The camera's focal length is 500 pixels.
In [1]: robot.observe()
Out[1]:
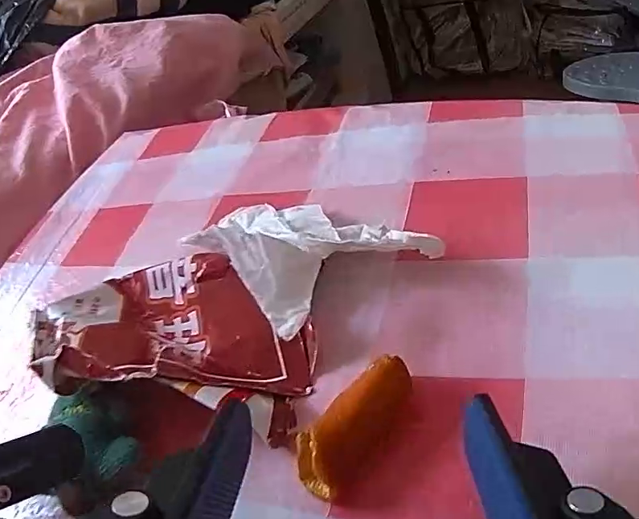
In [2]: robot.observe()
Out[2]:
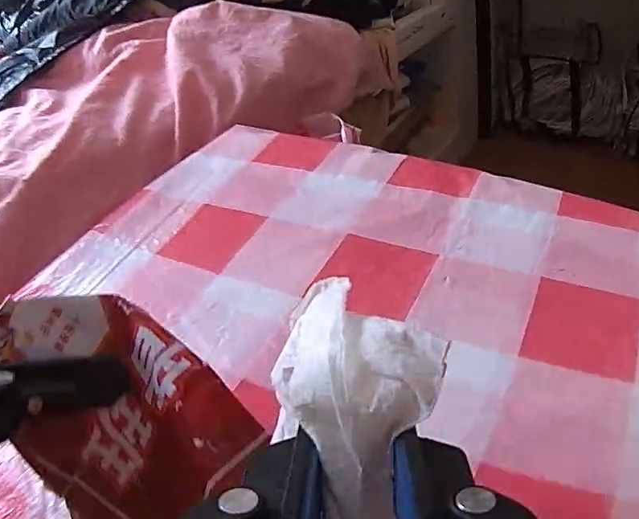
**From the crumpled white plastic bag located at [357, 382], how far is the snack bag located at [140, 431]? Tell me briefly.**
Roughly 10.1cm in a straight line.

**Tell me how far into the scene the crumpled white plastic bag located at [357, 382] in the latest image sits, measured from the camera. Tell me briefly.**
Estimated at 10.1cm.

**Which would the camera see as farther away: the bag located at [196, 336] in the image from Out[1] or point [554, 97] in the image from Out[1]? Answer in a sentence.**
Point [554, 97] in the image from Out[1] is the farther one.

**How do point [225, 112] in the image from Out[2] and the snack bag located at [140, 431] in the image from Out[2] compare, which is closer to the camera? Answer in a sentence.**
That would be the snack bag located at [140, 431] in the image from Out[2].

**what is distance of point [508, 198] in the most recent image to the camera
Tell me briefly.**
Maybe 29.0cm.

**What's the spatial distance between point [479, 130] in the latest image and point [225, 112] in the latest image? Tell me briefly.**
Roughly 93.5cm.

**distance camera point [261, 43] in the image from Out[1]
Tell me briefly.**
Depth: 61.5cm.

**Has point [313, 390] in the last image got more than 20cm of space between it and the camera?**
no

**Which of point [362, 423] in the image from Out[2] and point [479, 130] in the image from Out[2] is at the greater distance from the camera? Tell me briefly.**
point [479, 130] in the image from Out[2]

